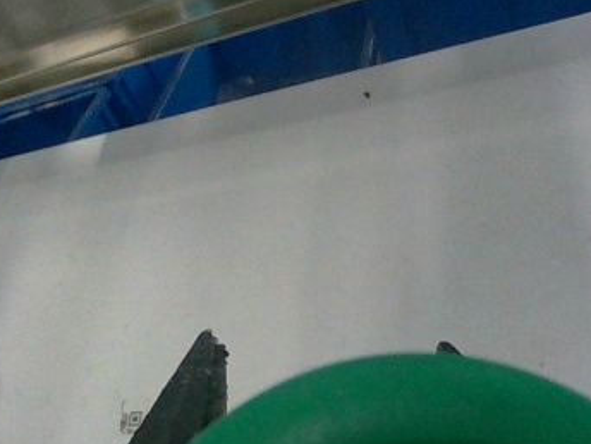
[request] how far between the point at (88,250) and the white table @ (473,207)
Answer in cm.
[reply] 25.6 cm.
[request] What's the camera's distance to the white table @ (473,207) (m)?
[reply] 0.352 m.
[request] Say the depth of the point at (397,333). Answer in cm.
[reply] 32.9 cm.
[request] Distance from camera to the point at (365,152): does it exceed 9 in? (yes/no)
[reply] Yes.
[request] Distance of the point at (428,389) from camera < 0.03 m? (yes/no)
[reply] No.
